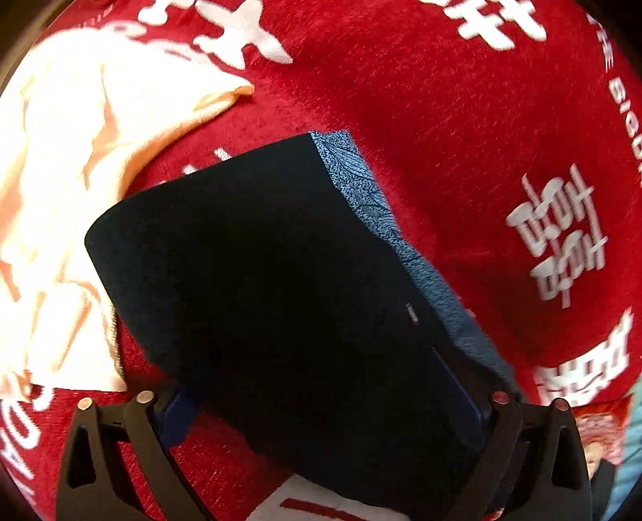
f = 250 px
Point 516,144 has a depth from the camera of 19.1cm.
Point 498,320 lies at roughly 32.1cm from the camera.
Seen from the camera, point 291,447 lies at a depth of 10.7cm.
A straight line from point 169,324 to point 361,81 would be 28.3cm long.
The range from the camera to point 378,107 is 22.6cm.
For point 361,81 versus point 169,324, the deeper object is point 361,81.
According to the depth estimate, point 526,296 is 28.5cm from the camera.
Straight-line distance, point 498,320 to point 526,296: 6.2cm.
